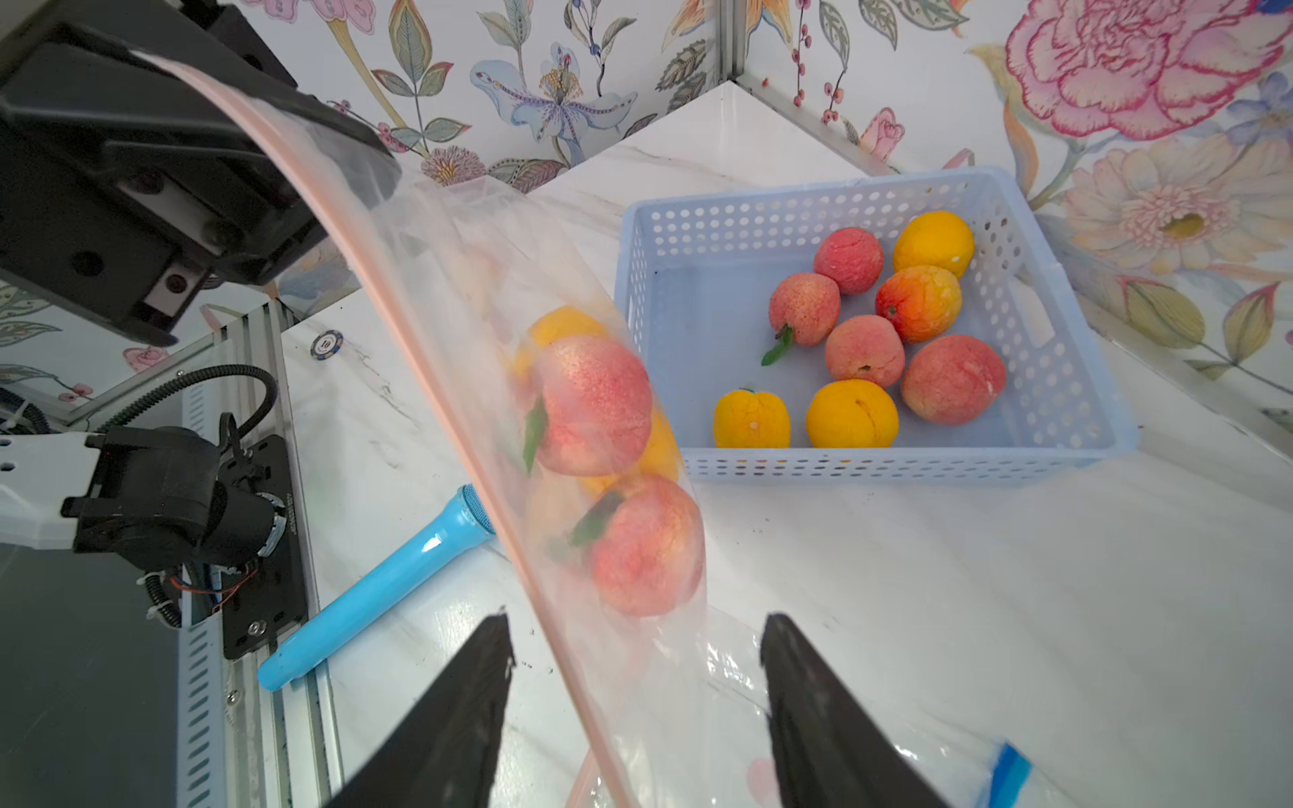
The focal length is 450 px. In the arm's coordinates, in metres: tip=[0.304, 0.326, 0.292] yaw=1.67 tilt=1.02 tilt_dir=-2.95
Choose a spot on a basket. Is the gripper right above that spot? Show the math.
Basket: at (825, 202)
Spot straight below the gripper: (691, 674)
Offset right in the picture ≈ 0.149 m
Offset up in the picture ≈ 0.351 m
Picture right, in the arm's axes = (cos(yaw), sin(yaw)) = (cos(1.67), sin(1.67)) = (-0.099, 0.995)
Picture up, in the arm's axes = (-sin(yaw), cos(yaw)) = (-0.995, -0.099)
Move = offset right × picture right + offset up × picture up = 0.149 × (-0.099, 0.995) + 0.351 × (-0.995, -0.099) = (-0.364, 0.114) m
Goal = tip + move = (0.304, 0.326) + (-0.364, 0.114) = (-0.060, 0.440) m
Length of the move = √((-0.364)² + 0.114²) = 0.381 m
Lined up (within 0.02 m)? 0.381 ≥ 0.02, so no
